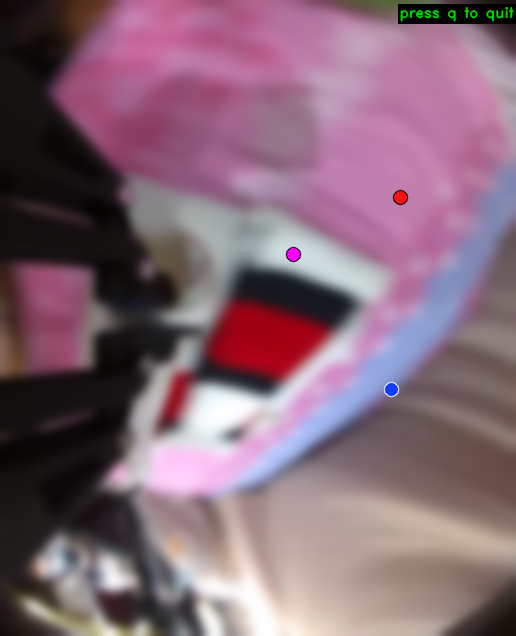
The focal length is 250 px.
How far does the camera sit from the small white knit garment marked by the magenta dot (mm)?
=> The small white knit garment marked by the magenta dot appears at a camera distance of 247 millimetres.
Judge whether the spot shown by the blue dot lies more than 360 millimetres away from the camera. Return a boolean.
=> True
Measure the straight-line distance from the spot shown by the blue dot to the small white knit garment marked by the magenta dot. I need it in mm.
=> The segment joining the spot shown by the blue dot and the small white knit garment marked by the magenta dot has a length of 531 millimetres.
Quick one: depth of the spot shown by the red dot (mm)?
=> The spot shown by the red dot has a depth from the camera of 232 millimetres.
